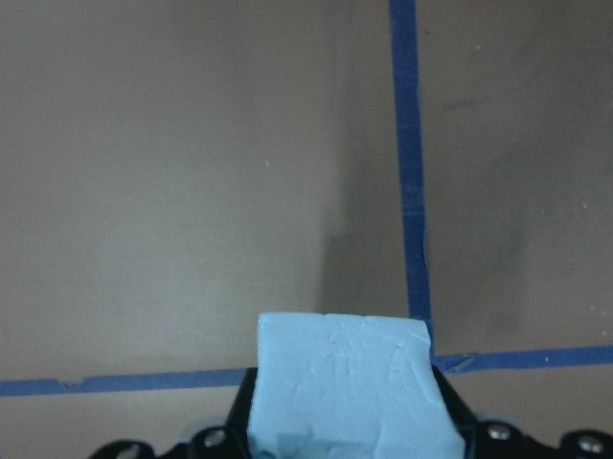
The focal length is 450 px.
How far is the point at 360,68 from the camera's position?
0.178 m

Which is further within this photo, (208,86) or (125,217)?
(125,217)

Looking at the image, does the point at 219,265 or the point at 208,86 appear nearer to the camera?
the point at 208,86

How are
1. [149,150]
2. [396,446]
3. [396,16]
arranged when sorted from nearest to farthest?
1. [396,446]
2. [396,16]
3. [149,150]

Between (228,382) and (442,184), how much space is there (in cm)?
14.2

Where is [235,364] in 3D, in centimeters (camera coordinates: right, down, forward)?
(-3.7, 6.8, 22.3)

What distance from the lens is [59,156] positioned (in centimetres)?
19.8

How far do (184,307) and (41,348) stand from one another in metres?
0.082

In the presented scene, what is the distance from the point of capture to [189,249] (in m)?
0.206

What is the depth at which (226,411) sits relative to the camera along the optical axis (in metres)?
0.232

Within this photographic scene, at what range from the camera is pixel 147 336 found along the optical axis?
0.728ft

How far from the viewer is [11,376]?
236mm

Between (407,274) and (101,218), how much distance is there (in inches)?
5.62

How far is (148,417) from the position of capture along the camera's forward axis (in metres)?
0.237

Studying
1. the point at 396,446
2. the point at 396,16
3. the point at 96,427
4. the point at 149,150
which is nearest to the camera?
the point at 396,446

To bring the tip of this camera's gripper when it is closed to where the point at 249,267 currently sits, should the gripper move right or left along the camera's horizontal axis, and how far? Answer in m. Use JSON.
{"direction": "left", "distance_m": 0.039}

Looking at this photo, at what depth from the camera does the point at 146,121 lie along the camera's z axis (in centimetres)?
19.1

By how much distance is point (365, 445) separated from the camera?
117 mm

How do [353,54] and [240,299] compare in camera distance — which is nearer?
[353,54]

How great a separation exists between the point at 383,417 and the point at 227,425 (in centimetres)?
4.3

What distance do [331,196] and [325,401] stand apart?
0.299 feet

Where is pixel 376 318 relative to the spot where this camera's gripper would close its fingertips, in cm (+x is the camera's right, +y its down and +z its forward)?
(1.4, -2.4, 0.5)

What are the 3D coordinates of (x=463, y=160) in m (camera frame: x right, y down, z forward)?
(0.064, -0.029, 0.185)

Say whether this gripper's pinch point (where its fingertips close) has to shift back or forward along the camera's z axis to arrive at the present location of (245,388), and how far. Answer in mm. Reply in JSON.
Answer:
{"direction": "back", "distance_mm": 22}

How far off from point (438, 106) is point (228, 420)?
0.456 ft

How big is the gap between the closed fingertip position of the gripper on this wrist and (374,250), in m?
0.065

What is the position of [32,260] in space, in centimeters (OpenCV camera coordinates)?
(-13.4, 1.5, 21.5)
